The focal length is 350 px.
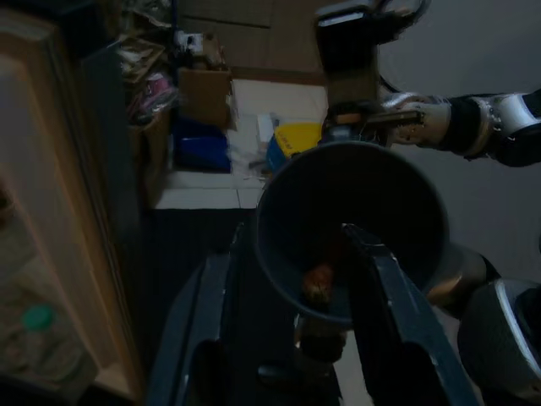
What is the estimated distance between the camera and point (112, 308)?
459 millimetres

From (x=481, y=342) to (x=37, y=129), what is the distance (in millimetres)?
414

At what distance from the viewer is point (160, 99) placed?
1.09m

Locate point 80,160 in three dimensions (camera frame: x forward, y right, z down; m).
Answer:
(0.300, -0.164, -0.033)

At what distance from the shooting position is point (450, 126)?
37.5cm

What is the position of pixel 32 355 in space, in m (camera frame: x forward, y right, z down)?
(0.488, -0.336, 0.225)

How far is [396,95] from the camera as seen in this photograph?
39.0cm

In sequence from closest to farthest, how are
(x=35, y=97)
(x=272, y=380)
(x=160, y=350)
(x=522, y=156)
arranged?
(x=160, y=350), (x=35, y=97), (x=522, y=156), (x=272, y=380)

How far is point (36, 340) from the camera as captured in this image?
1.547 feet

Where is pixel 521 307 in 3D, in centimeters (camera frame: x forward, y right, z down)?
(27.6, 20.6, 9.0)

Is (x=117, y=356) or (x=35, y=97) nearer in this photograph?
(x=35, y=97)

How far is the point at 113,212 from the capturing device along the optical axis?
0.35 metres

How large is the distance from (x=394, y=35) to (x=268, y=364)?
0.87 meters

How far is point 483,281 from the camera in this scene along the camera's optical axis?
364 millimetres

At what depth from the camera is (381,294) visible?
75 mm

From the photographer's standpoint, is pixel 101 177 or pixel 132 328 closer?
pixel 101 177

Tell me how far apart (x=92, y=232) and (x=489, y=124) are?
1.424 ft

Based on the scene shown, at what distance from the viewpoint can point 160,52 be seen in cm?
119.4

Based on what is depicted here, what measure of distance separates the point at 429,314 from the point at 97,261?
394 mm

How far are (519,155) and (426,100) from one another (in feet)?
0.37

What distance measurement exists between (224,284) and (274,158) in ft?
3.92

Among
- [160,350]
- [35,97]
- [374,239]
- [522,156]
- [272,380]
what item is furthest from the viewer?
[272,380]

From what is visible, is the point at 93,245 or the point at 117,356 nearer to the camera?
the point at 93,245
